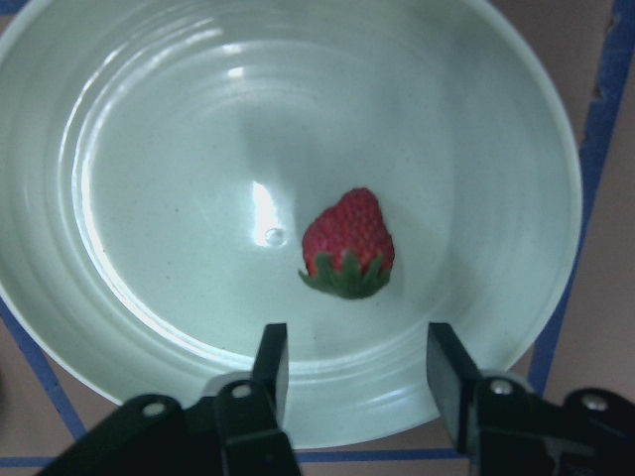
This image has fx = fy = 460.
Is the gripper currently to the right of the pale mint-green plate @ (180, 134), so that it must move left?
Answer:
Yep
